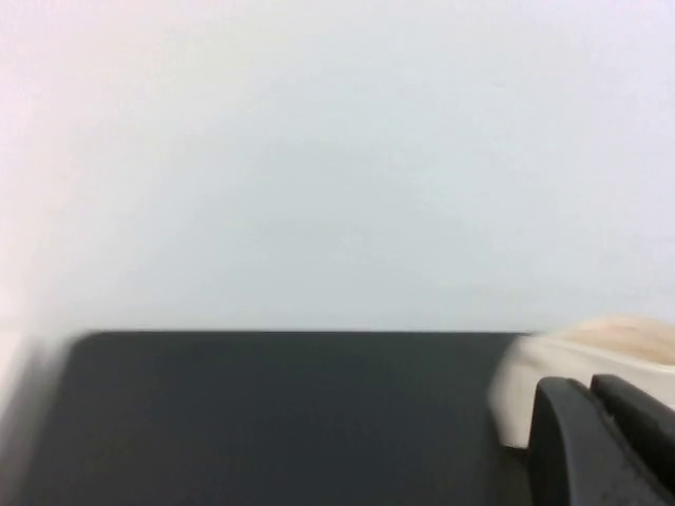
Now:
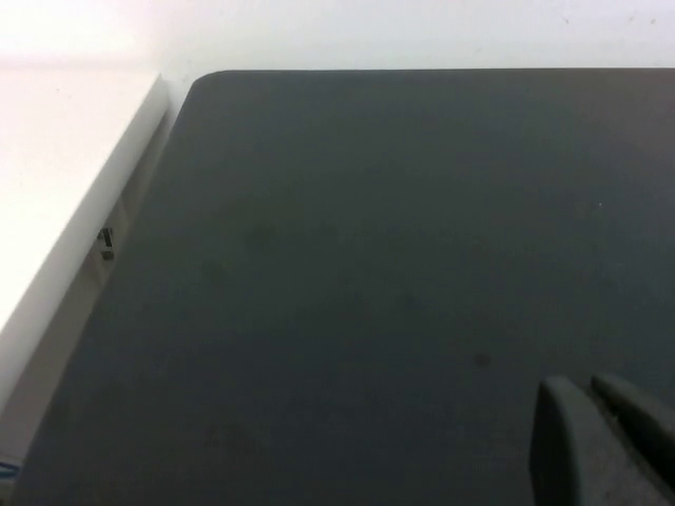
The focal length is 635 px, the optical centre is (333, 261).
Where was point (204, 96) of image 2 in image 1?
[73, 359]
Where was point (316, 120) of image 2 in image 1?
[175, 383]
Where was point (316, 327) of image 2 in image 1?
out of view
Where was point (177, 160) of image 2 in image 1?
[46, 432]
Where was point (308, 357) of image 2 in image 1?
out of view
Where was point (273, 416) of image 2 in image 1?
out of view
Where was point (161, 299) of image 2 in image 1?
out of view
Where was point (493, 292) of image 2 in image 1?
out of view
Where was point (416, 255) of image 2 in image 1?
out of view
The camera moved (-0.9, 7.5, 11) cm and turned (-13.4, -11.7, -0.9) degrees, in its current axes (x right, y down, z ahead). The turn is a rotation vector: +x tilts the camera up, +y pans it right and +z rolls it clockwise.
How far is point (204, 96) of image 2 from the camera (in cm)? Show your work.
In image 1: (73, 359)
Lens distortion: small
With the camera's turn undone = (73, 359) rotated by (13.4, 11.7, 0.9) degrees = (216, 205)
Parallax in y = 205 - 96 = 109 px
Pixels from centre = 205 - 261 = -56 px
Depth = (focal length * move down - pixels from centre * move ahead) / parallax = (635 * 7.5 - (-56) * 11) / 109 = (4762.5 - (-616)) / 109 = 5378.5 / 109 = 49.3 cm
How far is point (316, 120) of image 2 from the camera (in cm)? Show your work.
In image 1: (175, 383)
Lens distortion: small
With the camera's turn undone = (175, 383) rotated by (13.4, 11.7, 0.9) degrees = (309, 230)
Parallax in y = 230 - 120 = 110 px
Pixels from centre = 230 - 261 = -31 px
Depth = (focal length * move down - pixels from centre * move ahead) / parallax = (635 * 7.5 - (-31) * 11) / 110 = (4762.5 - (-341)) / 110 = 5103.5 / 110 = 46.4 cm
